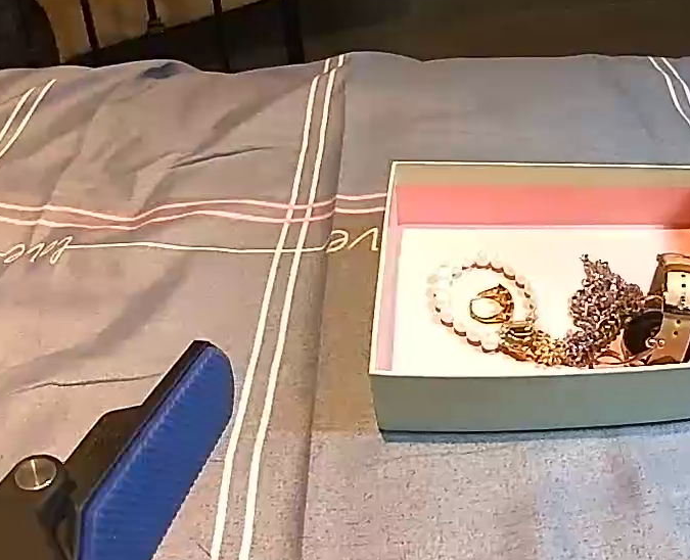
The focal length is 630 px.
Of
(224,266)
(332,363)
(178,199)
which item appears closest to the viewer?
(332,363)

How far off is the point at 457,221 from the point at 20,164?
37.6 cm

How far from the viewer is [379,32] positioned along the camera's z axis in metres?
1.72

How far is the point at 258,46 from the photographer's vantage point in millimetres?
1634

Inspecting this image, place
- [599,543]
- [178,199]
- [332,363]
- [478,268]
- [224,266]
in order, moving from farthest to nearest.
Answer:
1. [178,199]
2. [224,266]
3. [478,268]
4. [332,363]
5. [599,543]

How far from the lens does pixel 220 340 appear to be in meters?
0.35

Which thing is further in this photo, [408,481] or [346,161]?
[346,161]

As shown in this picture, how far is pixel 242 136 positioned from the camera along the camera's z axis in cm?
48.9

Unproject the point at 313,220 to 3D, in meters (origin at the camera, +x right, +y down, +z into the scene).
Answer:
(-0.021, -0.040, 0.422)

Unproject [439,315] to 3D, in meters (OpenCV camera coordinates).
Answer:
(0.051, 0.020, 0.342)

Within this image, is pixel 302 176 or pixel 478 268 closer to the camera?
pixel 478 268

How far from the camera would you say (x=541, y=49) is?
5.117ft

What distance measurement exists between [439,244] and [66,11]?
127.0cm

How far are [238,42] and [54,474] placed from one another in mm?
1695

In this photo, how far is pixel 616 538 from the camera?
23.8 centimetres

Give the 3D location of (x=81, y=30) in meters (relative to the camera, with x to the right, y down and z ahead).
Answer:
(-0.639, -0.535, 1.288)

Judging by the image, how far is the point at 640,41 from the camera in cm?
157.7

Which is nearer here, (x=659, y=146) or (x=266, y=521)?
(x=266, y=521)

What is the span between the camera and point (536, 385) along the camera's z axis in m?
0.26

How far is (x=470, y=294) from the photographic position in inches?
13.72

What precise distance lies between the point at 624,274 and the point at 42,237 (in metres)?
0.40

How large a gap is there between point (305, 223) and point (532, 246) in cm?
15.0

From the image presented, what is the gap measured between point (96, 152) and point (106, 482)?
1.544 feet
